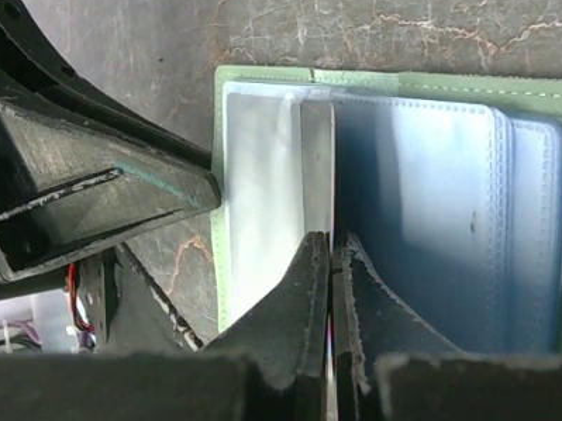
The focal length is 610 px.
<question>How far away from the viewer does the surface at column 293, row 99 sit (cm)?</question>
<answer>18.1cm</answer>
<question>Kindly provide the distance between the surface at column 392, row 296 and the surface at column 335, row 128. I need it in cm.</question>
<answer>7.1cm</answer>
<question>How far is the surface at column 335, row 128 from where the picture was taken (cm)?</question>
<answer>16.2cm</answer>
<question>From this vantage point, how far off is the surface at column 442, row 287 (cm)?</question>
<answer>13.1cm</answer>
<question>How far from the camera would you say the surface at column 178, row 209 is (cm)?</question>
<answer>22.0cm</answer>
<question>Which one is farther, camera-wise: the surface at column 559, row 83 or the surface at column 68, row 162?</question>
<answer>The surface at column 68, row 162</answer>
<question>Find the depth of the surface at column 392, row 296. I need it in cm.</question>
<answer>10.1cm</answer>
